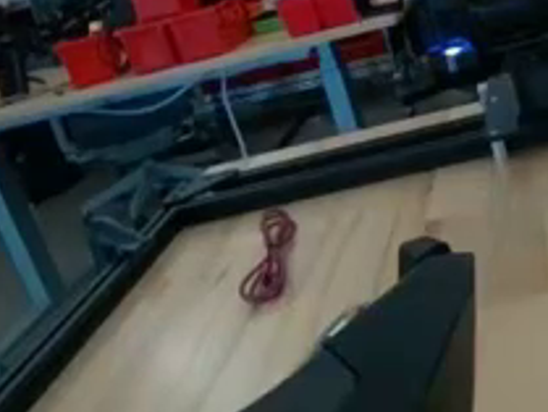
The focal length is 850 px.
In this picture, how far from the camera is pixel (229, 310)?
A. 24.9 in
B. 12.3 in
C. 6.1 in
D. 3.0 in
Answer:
A. 24.9 in
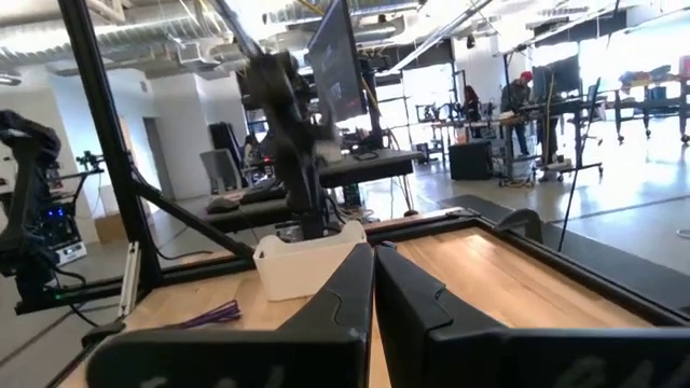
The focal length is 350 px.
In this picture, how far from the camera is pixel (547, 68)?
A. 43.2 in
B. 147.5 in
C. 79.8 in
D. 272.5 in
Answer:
B. 147.5 in
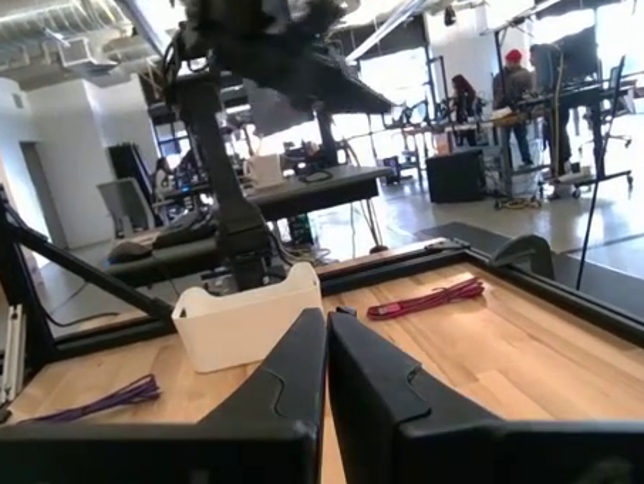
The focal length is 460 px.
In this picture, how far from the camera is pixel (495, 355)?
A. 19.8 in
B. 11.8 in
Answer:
A. 19.8 in
